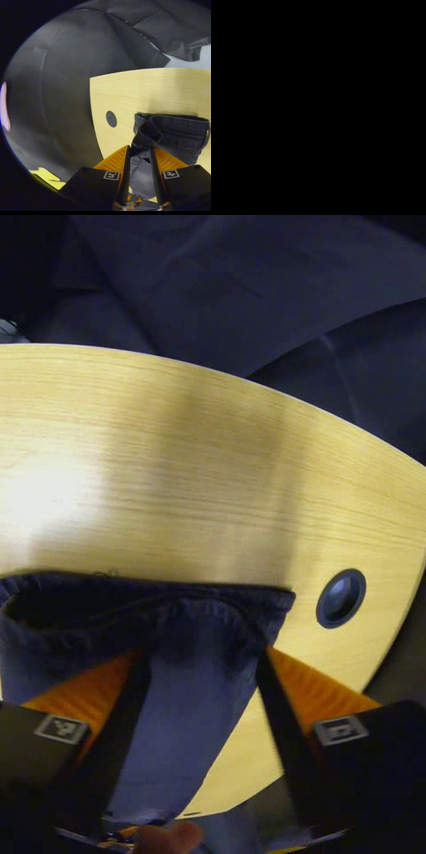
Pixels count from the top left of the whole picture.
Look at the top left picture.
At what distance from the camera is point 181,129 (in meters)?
0.11

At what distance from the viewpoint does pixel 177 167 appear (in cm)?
5.1

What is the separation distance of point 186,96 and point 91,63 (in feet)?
1.34

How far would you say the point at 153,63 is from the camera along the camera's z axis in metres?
0.59

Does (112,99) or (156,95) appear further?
(112,99)

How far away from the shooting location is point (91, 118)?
45.5cm

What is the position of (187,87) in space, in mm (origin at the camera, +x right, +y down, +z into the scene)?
(126, -36, 103)

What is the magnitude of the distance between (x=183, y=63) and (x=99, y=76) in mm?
734

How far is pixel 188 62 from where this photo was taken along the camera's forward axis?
46.6 centimetres

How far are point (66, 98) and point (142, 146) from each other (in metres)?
0.36

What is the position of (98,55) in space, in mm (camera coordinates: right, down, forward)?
(-55, -271, 403)

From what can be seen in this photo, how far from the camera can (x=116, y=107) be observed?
26.5 cm

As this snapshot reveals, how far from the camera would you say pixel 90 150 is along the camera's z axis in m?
0.47

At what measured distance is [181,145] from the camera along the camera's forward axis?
0.339 feet

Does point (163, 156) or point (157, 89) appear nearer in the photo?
point (163, 156)

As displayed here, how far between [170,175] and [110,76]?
0.29 metres

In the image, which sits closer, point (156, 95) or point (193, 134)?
point (193, 134)
